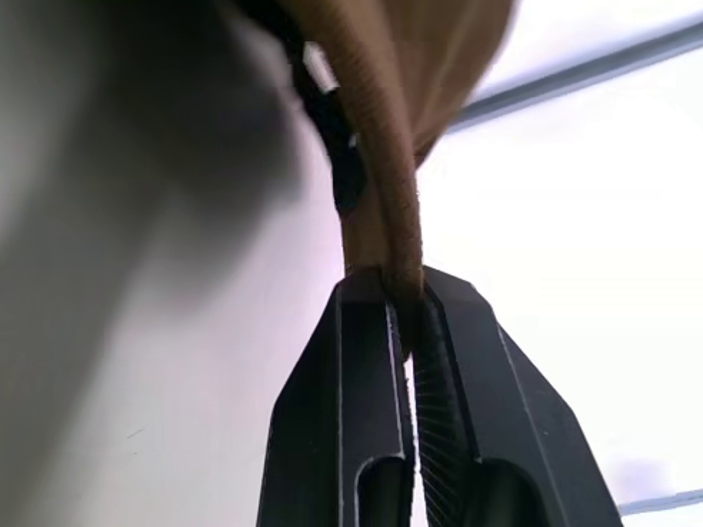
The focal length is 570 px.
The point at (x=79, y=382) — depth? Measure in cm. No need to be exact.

I'd estimate 10 centimeters.

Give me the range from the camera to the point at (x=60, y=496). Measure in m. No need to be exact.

Its depth is about 0.09 meters.

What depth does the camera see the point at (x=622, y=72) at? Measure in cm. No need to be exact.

Around 80 centimeters.

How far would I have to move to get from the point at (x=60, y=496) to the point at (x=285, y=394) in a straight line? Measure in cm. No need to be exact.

Around 5 centimeters, point to point.

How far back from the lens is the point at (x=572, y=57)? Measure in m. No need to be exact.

Looks like 0.80 meters.

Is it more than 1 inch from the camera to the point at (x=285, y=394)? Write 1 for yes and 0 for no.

1

